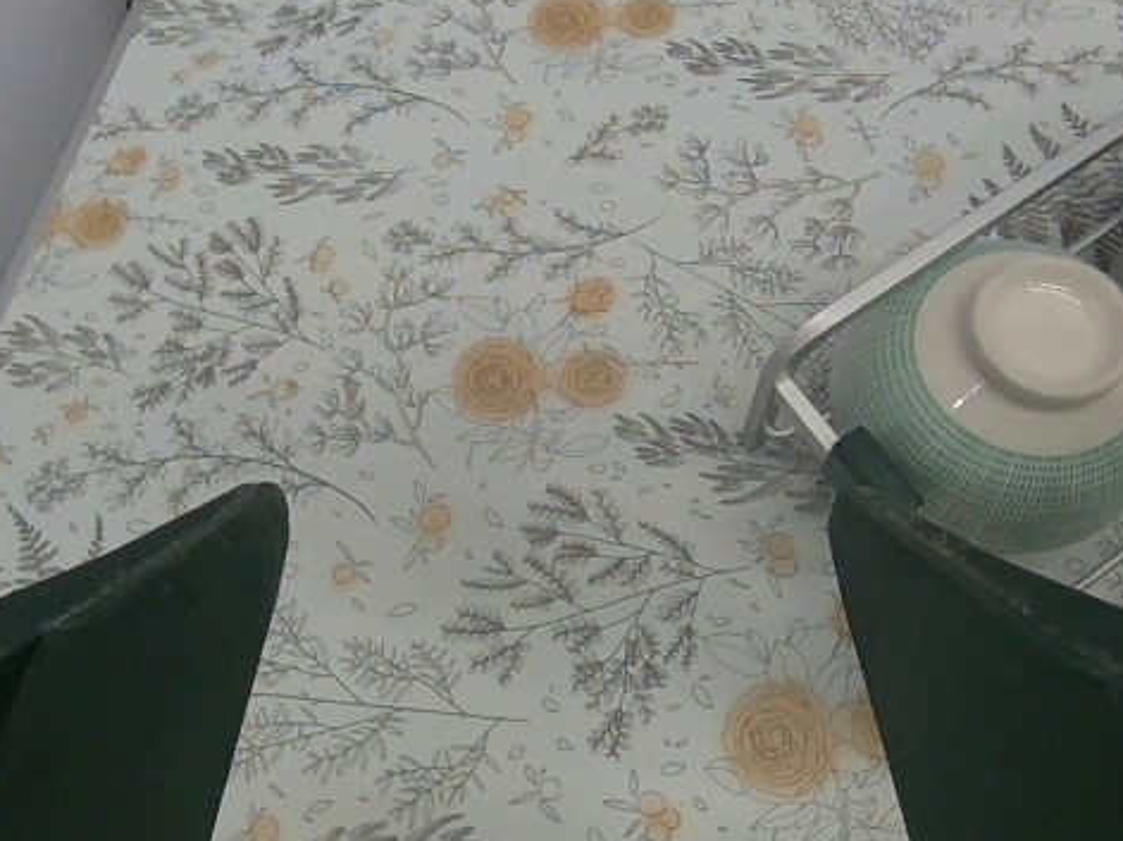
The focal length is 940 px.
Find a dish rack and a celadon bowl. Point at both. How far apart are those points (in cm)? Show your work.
Dish rack: at (792, 410), depth ≈ 31.3 cm
Celadon bowl: at (1004, 375), depth ≈ 27.4 cm
Offset in the image plane ≈ 5.5 cm
Depth offset = 31.3 − 27.4 = 3.9 cm
Distance = √(offset in the image plane² + depth offset²) = √(5.5² + 3.9²) = 6.7 cm
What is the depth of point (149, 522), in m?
0.40
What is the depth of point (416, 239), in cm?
43.6
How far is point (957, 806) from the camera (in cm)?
10.4
